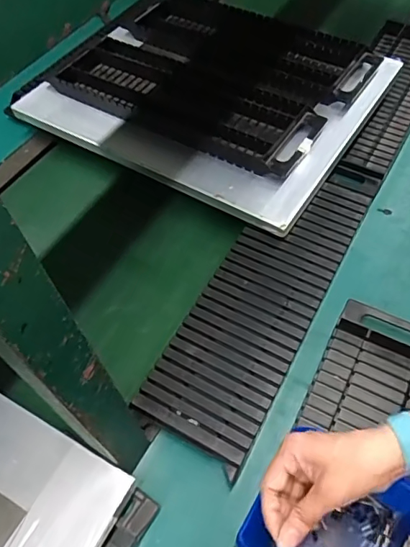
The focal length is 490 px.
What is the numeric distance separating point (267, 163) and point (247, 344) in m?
0.26

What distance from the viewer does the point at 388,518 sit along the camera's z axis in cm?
46.0

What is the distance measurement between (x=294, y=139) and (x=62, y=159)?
1.206 ft

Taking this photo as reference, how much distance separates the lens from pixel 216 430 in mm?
521

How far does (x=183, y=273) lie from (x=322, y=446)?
362mm

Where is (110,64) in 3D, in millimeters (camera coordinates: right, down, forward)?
(-163, -364, 837)

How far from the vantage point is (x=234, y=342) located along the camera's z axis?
1.876ft

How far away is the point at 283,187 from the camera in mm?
651

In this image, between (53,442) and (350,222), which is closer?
(53,442)

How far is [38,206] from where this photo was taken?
777 mm

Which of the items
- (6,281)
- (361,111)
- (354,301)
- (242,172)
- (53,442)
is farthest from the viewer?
(361,111)

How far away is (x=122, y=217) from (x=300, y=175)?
0.27 metres

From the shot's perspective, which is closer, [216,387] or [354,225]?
[216,387]

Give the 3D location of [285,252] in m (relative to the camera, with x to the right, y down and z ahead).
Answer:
(0.106, -0.028, 0.636)

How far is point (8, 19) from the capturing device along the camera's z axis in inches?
8.89

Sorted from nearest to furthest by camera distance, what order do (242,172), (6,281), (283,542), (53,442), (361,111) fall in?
(6,281) → (283,542) → (53,442) → (242,172) → (361,111)

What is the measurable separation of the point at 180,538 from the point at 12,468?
0.18 meters

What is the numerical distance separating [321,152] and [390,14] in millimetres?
615

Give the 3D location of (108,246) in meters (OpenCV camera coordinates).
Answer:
(-0.137, -0.040, 0.708)

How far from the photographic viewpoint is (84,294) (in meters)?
0.67

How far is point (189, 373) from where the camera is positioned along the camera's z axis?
55.4 centimetres

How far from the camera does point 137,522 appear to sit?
49.5cm

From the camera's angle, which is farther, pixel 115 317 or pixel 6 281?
pixel 115 317
